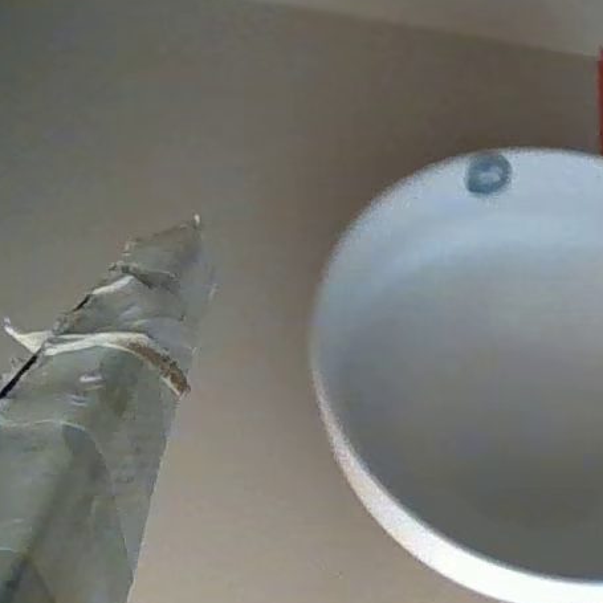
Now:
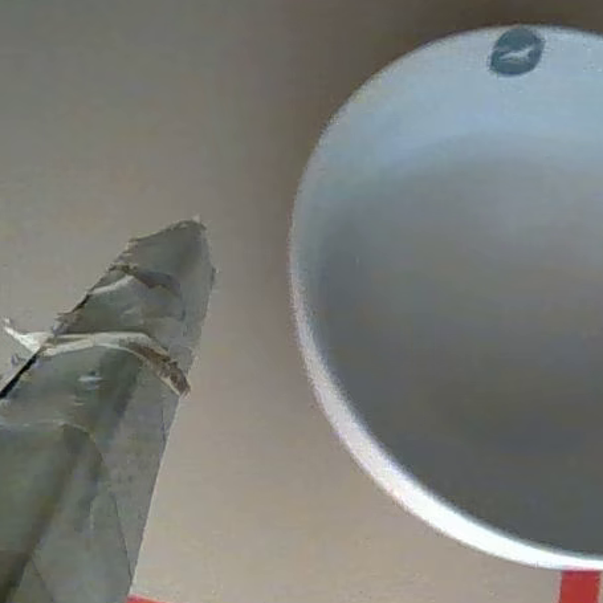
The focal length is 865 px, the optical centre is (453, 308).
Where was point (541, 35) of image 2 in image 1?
[507, 157]
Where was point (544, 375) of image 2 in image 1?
[555, 450]
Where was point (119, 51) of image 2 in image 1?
[160, 224]
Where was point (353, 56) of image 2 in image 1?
[358, 203]
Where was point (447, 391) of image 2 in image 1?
[469, 474]
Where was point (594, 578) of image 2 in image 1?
out of view
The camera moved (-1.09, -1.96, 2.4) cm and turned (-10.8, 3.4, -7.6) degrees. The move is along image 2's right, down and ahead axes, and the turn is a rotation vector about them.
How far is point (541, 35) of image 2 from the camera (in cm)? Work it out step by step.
Same point in image 1: (507, 157)
Lens distortion: small
Without the rotation = (507, 157) rotated by (10.8, -3.4, 7.6) degrees = (489, -12)
Shift in x = 489 - 541 = -52 px
Pixels from centre = 489 - 453 = 36 px
Depth = (focal length * move right - pixels from centre * move ahead) / shift = (865 * (-1.09) - 36 * 2.4) / (-52) = (-942.85 - 86.4) / (-52) = -1029.25 / (-52) = 19.8 cm
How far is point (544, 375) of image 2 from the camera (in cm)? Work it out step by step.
Same point in image 1: (555, 450)
Lens distortion: small
Without the rotation = (555, 450) rotated by (10.8, -3.4, 7.6) degrees = (494, 294)
Shift in y = 294 - 375 = -81 px
Pixels from centre = 294 - 308 = -14 px
Depth = (focal length * move down - pixels from centre * move ahead) / shift = (865 * (-1.96) - (-14) * 2.4) / (-81) = (-1695.4 - (-33.6)) / (-81) = -1661.8 / (-81) = 20.5 cm
